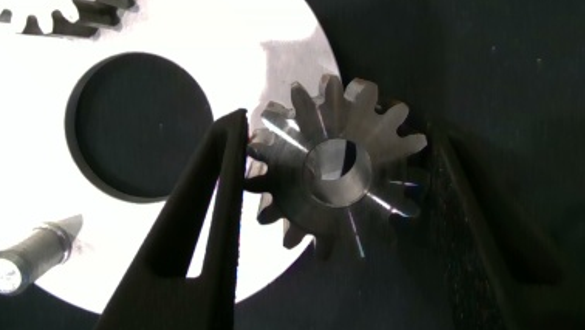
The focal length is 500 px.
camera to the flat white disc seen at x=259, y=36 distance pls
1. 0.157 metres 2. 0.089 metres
1
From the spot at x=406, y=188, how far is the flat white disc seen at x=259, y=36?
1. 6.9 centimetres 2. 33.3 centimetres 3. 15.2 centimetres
1
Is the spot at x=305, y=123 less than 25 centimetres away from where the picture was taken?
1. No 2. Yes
2
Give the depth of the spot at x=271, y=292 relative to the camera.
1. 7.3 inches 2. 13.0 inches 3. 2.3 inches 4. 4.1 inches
1
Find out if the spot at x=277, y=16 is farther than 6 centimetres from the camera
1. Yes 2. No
1
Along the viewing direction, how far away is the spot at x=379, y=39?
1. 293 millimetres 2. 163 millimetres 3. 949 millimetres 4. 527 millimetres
2
